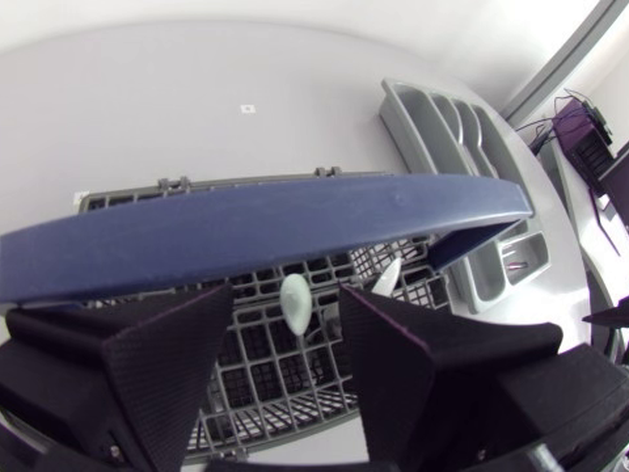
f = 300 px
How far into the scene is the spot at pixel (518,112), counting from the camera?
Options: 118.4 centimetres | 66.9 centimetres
66.9 centimetres

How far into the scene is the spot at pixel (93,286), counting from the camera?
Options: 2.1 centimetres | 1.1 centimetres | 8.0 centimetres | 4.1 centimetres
4.1 centimetres

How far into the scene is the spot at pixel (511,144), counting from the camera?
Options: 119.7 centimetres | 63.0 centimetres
63.0 centimetres

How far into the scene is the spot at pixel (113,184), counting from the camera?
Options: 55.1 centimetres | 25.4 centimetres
25.4 centimetres

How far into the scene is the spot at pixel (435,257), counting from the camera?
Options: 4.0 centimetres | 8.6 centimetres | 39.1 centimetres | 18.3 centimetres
18.3 centimetres

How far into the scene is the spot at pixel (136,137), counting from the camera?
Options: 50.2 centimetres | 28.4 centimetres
28.4 centimetres

